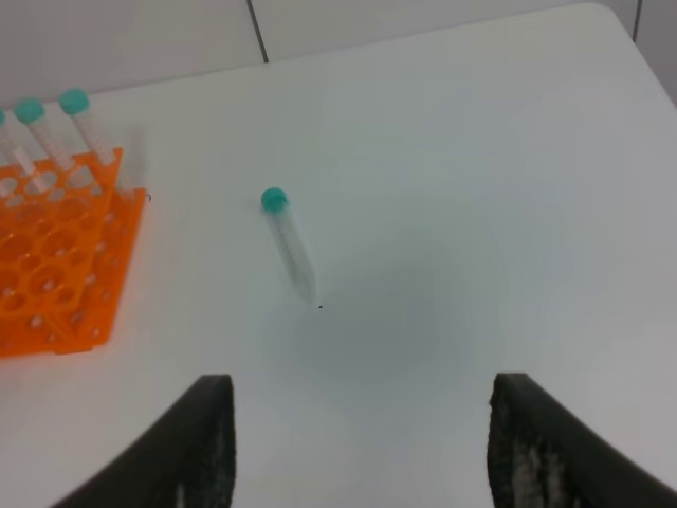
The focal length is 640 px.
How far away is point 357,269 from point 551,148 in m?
0.193

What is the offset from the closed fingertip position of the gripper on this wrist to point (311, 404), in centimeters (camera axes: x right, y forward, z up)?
(-2.1, 29.4, -6.4)

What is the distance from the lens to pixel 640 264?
17.18 inches

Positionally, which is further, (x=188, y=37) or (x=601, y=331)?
(x=188, y=37)

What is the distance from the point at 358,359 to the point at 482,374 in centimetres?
8.2

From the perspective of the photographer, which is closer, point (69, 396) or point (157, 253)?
point (69, 396)

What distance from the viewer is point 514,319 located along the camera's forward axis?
0.427m

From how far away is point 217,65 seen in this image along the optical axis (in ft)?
2.228

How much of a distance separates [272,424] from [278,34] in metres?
0.416

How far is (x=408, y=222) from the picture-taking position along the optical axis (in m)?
0.501

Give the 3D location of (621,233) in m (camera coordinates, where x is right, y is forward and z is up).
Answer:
(0.202, 0.456, 0.018)

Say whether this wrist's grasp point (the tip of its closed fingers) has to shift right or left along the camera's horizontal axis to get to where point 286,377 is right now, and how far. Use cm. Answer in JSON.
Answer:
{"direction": "left", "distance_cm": 3.8}

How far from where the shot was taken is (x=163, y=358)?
1.512 feet

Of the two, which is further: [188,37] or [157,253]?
[188,37]

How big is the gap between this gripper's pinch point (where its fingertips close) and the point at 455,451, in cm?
27.7

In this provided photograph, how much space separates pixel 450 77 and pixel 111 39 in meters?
0.343

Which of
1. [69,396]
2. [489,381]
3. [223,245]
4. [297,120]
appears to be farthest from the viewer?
[297,120]

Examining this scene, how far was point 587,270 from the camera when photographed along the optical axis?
440mm

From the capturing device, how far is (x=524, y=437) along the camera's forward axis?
0.107 m

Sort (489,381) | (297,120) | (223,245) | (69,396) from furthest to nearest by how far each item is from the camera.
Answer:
(297,120) > (223,245) > (69,396) > (489,381)

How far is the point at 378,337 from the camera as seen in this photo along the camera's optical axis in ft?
1.435

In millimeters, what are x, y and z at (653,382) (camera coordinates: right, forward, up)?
(187, 379, -73)

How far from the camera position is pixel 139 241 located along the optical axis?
0.545 m

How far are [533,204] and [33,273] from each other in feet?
1.231

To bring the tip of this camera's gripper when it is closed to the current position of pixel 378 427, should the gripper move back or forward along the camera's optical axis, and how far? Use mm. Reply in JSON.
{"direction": "forward", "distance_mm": 275}

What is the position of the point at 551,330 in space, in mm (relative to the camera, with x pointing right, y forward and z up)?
(140, 416, -47)

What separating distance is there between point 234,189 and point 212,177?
32mm
